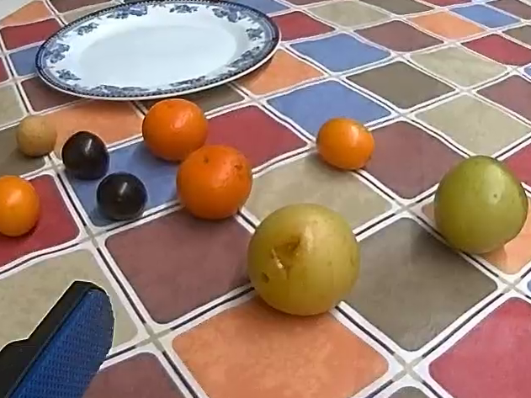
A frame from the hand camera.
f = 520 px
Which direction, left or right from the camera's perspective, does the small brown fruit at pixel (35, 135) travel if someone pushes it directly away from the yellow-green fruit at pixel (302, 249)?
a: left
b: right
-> a
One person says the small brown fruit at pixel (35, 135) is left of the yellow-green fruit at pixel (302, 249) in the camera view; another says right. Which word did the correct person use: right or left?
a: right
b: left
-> b
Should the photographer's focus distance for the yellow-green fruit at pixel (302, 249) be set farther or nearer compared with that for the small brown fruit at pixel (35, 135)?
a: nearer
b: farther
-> a
